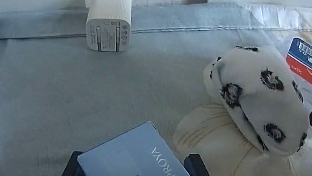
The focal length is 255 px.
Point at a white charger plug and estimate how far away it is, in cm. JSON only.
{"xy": [108, 26], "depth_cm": 16.2}
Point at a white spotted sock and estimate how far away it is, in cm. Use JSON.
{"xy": [256, 107], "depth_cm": 13.5}
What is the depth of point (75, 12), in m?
0.187
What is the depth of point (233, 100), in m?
0.145
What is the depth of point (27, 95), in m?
0.149
